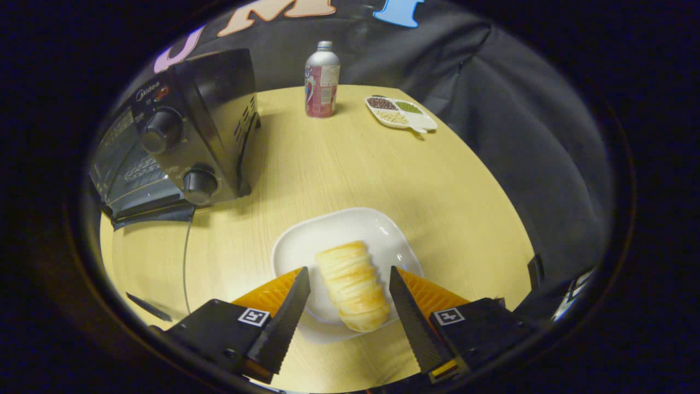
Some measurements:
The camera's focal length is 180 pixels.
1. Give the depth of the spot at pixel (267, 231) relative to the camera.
roughly 18.4 cm
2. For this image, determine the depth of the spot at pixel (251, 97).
roughly 20.3 cm
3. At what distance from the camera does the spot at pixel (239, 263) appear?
roughly 16.1 cm
